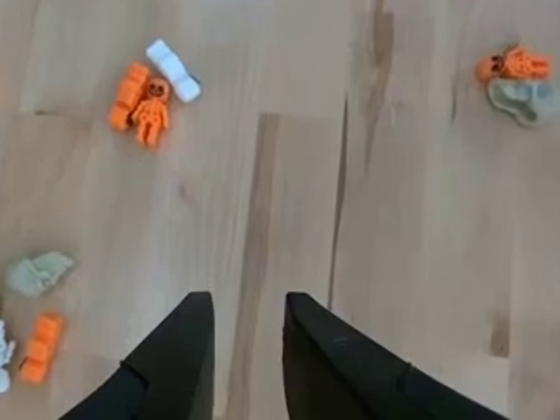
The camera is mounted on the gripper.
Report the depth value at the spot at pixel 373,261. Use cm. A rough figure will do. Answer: 29 cm.
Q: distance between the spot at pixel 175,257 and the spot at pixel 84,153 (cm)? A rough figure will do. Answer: 7 cm.
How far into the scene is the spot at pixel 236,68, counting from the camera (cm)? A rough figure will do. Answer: 31 cm.
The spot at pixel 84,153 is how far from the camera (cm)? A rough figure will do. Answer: 29 cm.
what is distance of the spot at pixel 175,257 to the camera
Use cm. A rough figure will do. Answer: 28 cm.
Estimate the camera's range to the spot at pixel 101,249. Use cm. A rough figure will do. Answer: 28 cm.
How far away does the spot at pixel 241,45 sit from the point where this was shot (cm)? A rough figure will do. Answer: 31 cm.
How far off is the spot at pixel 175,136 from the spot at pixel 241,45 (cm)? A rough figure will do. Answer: 6 cm.
